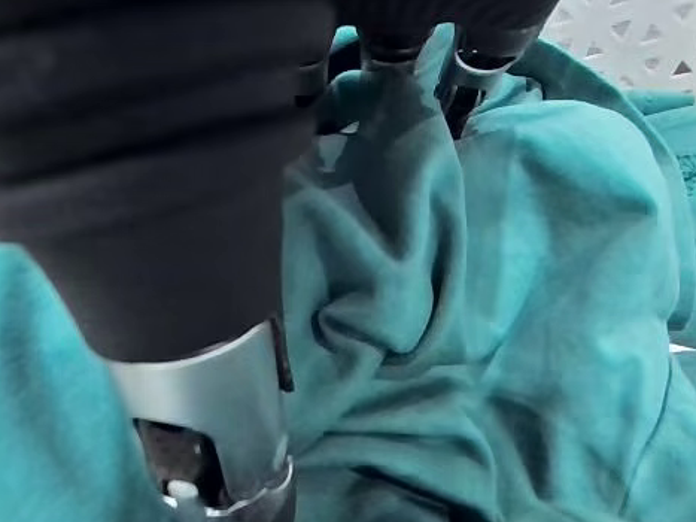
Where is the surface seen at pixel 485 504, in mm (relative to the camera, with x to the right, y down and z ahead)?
(32, 57, 108)

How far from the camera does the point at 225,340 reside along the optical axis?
0.200 feet

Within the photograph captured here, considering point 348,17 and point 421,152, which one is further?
point 421,152

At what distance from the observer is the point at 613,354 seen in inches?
4.83

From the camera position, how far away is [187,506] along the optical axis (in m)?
0.070

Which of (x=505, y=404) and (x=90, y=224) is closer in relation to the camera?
(x=90, y=224)

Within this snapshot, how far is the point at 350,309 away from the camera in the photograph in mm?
107

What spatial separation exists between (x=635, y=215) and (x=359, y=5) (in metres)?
0.101

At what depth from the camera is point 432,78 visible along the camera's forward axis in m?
0.130

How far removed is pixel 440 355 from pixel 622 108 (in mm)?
113

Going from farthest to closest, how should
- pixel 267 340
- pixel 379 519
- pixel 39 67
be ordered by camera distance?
pixel 379 519, pixel 267 340, pixel 39 67

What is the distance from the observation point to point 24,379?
0.082m

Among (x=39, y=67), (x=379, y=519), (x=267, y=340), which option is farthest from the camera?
(x=379, y=519)

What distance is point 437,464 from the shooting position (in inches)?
4.32

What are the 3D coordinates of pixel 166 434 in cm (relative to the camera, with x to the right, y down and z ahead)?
(-2.7, 2.6, 6.4)

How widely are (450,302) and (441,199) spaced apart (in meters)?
0.026

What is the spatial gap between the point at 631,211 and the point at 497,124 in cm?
4.3

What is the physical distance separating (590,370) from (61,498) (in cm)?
12.5

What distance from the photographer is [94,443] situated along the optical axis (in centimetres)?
8.2

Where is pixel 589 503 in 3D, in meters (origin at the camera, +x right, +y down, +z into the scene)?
(0.059, 0.060, 0.116)

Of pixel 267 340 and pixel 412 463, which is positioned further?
pixel 412 463

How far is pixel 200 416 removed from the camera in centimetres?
6.3
